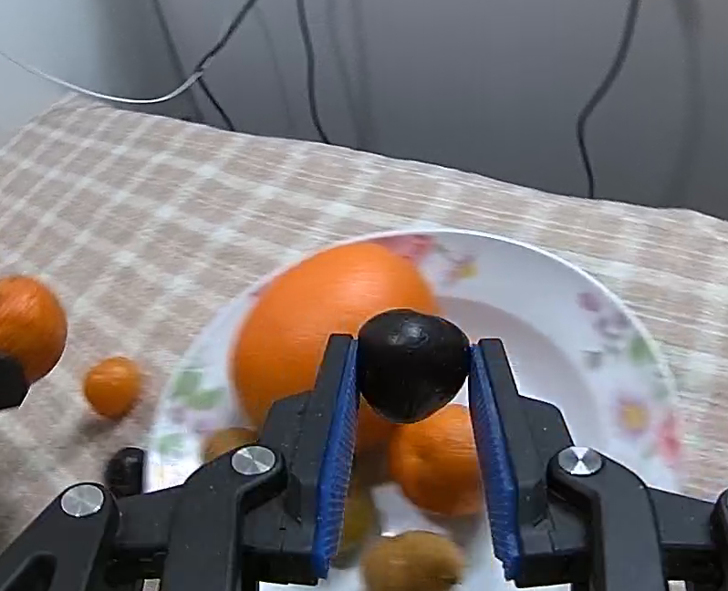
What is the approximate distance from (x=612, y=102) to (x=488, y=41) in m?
0.106

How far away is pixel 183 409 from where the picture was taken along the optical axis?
0.201m

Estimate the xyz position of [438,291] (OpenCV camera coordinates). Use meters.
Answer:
(0.030, -0.002, 0.225)

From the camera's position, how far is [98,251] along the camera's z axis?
314mm

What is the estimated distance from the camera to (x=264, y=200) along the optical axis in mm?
314

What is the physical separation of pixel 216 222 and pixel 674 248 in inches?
9.56

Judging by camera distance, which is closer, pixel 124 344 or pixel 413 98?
pixel 124 344

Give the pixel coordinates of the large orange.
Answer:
[329,323]

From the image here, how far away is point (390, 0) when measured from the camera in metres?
0.402

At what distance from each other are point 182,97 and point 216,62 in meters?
0.081

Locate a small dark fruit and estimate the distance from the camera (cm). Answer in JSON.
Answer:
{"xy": [410, 367], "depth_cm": 11.5}

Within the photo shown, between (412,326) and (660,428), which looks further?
(660,428)

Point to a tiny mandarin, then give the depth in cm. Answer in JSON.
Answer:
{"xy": [112, 385], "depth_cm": 23.1}

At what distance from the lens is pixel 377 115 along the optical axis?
506mm

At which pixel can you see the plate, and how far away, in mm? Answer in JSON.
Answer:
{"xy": [596, 298], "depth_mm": 194}

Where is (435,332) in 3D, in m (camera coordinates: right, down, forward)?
(0.015, 0.008, 0.117)

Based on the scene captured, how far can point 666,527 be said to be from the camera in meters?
0.069

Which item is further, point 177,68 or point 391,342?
point 177,68

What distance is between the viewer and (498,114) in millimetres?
435

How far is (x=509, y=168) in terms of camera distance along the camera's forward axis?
472 millimetres

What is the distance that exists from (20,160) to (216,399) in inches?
13.71
